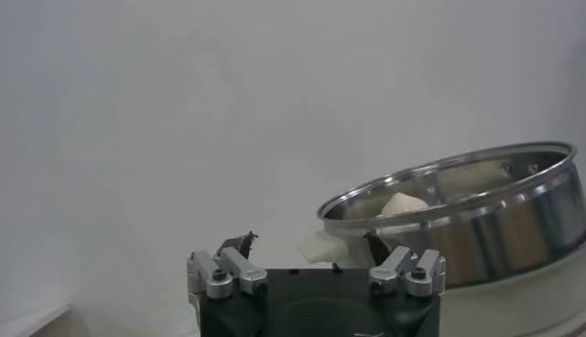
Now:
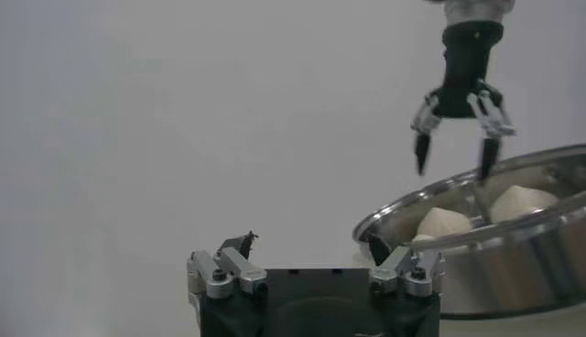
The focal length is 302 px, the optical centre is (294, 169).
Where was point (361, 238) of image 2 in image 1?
[326, 215]
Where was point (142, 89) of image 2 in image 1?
[117, 52]
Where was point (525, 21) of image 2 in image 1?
[501, 24]
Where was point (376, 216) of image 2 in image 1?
[343, 198]
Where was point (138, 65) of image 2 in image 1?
[115, 26]
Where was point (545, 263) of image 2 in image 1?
[483, 242]
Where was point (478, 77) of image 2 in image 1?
moved
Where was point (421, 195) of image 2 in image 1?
[387, 181]
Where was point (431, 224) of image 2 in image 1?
[394, 207]
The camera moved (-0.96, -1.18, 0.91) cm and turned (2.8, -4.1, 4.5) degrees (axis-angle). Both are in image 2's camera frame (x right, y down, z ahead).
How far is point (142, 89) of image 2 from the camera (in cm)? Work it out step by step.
Same point in image 1: (117, 52)
Lens distortion: small
Without the rotation = (117, 52) rotated by (-2.8, 4.1, -4.5) degrees = (140, 85)
Shift in y = 85 - 89 = -4 px, too small to triangulate
Estimated depth ≈ 67.2 cm
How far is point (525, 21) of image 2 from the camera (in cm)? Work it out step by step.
Same point in image 1: (501, 24)
Lens distortion: small
Without the rotation = (501, 24) rotated by (-2.8, 4.1, -4.5) degrees = (517, 18)
Shift in x = 517 - 525 = -8 px, too small to triangulate
Estimated depth ≈ 67.1 cm
